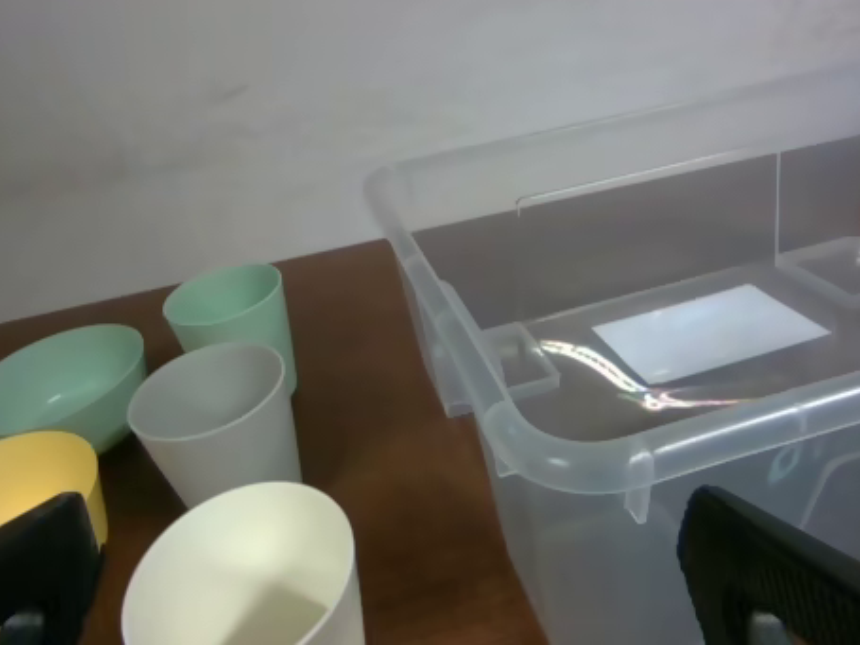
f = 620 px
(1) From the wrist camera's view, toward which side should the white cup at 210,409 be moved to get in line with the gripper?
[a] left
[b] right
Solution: b
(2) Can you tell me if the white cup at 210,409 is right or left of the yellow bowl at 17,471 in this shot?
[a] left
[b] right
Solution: b
